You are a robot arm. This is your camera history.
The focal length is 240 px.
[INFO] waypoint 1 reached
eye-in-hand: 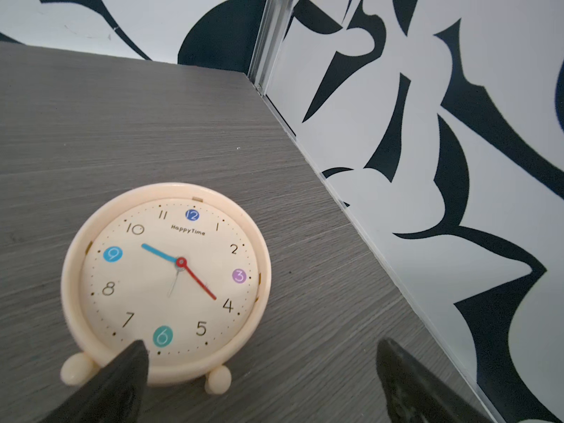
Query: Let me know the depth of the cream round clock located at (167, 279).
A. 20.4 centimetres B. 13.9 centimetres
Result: B.
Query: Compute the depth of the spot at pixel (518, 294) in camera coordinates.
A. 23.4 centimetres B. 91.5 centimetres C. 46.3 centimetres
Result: A.
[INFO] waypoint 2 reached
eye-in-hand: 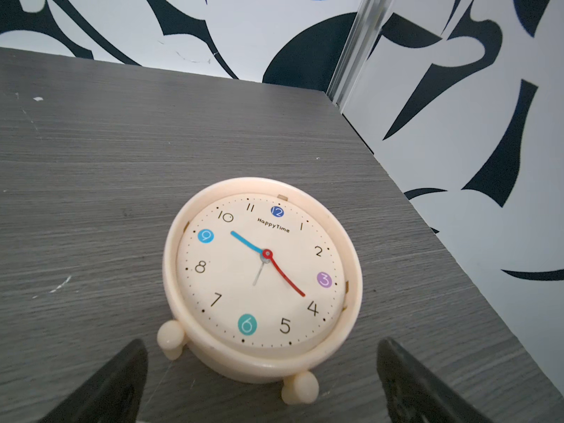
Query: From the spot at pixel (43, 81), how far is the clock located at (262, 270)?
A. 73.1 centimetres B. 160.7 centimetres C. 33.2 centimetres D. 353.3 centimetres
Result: C.
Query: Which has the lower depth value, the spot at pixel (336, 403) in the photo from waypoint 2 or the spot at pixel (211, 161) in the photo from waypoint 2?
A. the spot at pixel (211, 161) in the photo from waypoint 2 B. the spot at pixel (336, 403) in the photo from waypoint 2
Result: B.
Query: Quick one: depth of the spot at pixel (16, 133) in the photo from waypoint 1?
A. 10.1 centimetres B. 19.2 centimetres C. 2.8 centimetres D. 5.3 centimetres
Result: B.
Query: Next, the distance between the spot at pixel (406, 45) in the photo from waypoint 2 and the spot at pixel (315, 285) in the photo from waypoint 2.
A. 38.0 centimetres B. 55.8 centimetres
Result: A.
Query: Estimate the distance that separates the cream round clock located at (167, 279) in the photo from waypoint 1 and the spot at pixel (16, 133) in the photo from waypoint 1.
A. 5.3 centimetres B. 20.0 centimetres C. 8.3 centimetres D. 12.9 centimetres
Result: B.
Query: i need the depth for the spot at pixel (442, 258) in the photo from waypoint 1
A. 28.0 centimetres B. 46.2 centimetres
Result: A.
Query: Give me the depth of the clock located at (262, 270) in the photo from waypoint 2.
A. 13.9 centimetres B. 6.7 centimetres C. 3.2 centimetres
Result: A.
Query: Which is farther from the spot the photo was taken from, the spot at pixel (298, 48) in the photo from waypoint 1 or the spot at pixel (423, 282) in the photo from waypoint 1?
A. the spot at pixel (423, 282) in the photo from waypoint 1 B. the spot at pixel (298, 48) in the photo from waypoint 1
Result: B.
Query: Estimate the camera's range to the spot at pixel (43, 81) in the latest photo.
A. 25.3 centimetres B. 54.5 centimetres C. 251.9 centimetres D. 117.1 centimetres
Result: A.
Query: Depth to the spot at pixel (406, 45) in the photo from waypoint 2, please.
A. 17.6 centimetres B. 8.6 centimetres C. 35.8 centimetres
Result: C.
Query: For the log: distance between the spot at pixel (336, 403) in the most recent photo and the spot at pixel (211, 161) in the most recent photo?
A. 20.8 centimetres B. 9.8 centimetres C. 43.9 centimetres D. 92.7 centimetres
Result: A.
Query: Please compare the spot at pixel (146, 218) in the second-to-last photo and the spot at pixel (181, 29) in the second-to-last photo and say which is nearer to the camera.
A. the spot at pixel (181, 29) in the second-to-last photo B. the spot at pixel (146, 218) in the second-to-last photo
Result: B.
